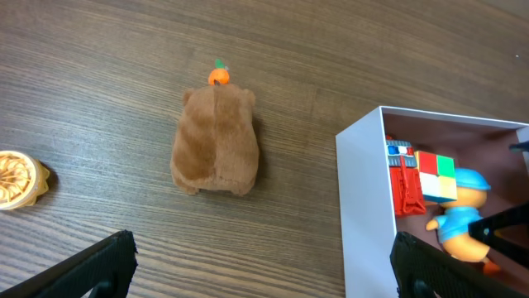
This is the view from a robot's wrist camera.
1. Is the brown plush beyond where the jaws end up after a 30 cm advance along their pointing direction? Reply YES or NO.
NO
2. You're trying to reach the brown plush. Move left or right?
left
